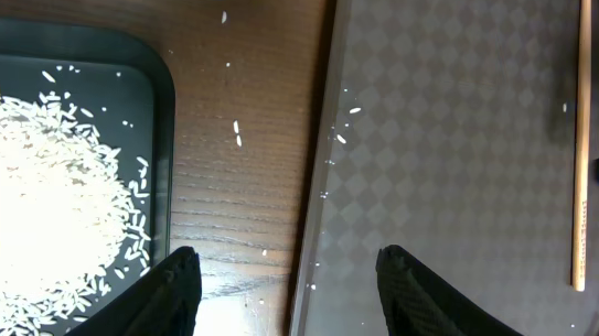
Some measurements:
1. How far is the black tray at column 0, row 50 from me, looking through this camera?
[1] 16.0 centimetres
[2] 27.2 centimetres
[1] 16.0 centimetres
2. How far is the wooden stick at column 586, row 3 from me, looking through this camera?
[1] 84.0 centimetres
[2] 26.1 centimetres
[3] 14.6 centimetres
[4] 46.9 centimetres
[2] 26.1 centimetres
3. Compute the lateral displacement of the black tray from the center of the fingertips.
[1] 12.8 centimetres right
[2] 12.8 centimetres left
[2] 12.8 centimetres left
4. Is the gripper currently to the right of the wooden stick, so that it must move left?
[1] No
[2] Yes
[1] No
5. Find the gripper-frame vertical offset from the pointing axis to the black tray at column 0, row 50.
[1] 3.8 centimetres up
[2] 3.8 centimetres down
[1] 3.8 centimetres up
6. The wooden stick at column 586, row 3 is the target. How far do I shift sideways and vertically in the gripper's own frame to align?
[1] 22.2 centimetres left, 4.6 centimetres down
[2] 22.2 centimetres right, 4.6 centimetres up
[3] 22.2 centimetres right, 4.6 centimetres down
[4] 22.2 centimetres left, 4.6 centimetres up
[2] 22.2 centimetres right, 4.6 centimetres up
